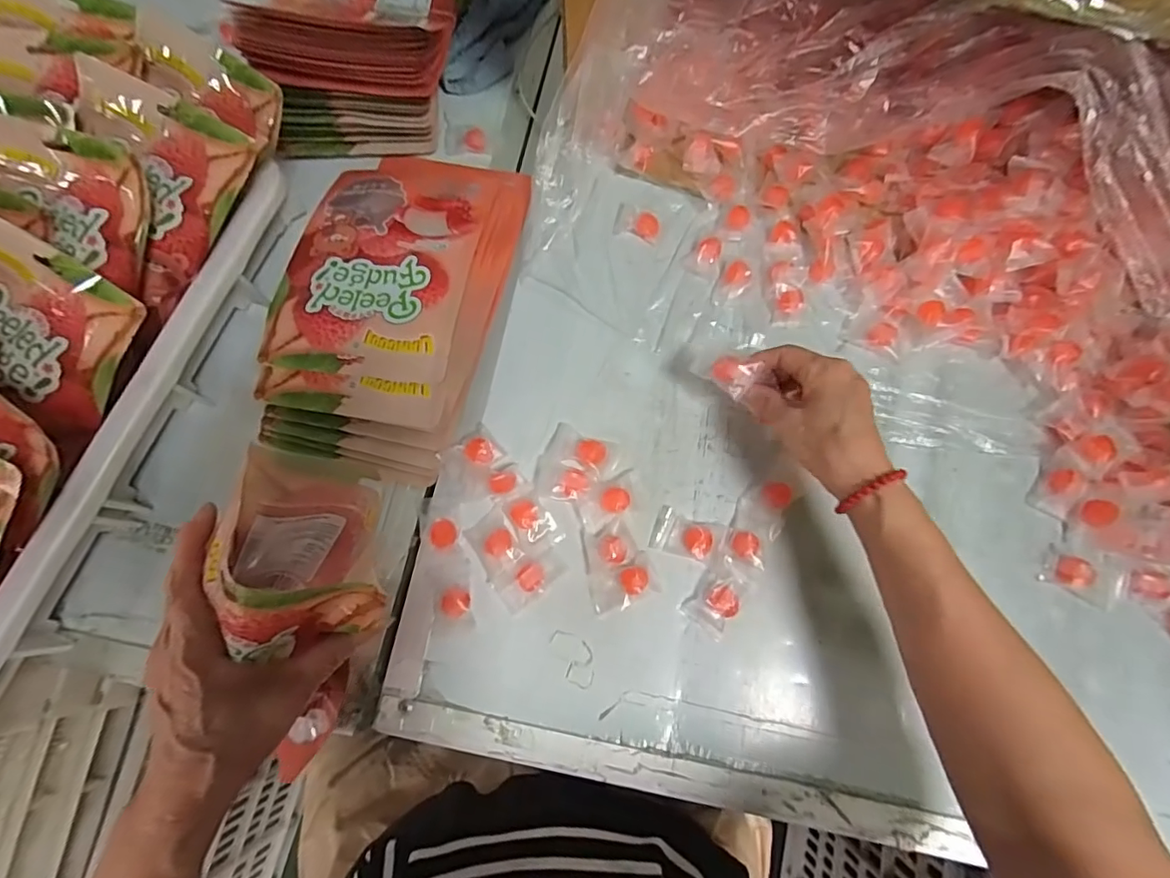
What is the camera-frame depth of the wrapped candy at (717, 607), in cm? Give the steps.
Edge pixels: (735, 575), (700, 625)
Real span parallel to the image plane ~ 4.5 cm
Span in pixels = sqrt((735 - 700)**2 + (625 - 575)**2) = 61 px
Focal length ~ 520 px
Depth = focal length * real span / span in pixels = 520 * 4.5 / 61 = 38.4 cm
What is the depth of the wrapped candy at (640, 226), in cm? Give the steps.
Edge pixels: (616, 216), (661, 231)
Real span parallel to the image plane ~ 4.3 cm
Span in pixels = sqrt((661 - 616)**2 + (231 - 216)**2) = 47 px
Depth = focal length * real span / span in pixels = 520 * 4.3 / 47 = 47.6 cm
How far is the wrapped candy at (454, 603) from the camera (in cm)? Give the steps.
Edge pixels: (451, 577), (451, 629)
Real span parallel to the image plane ~ 3.8 cm
Span in pixels = 629 - 577 = 52 px
Depth = focal length * real span / span in pixels = 520 * 3.8 / 52 = 38.0 cm
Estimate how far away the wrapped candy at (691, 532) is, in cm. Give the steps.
Edge pixels: (654, 524), (717, 546)
Real span parallel to the image plane ~ 5.1 cm
Span in pixels = sqrt((717 - 654)**2 + (546 - 524)**2) = 67 px
Depth = focal length * real span / span in pixels = 520 * 5.1 / 67 = 39.6 cm
